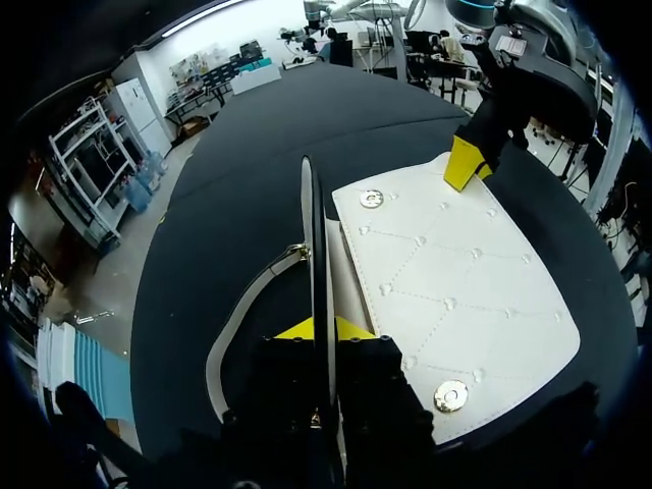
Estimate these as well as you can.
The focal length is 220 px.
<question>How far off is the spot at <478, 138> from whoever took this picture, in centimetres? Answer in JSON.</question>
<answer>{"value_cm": 12.0}</answer>
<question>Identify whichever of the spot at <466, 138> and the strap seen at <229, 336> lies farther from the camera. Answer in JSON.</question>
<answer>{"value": "strap seen at <229, 336>"}</answer>
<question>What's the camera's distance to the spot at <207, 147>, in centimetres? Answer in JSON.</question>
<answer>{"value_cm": 48.6}</answer>
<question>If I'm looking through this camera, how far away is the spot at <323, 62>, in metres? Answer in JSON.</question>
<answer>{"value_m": 1.302}</answer>
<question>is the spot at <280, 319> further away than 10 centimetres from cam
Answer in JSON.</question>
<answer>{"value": true}</answer>
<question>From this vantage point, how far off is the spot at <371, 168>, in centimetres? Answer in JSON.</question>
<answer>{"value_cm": 27.1}</answer>
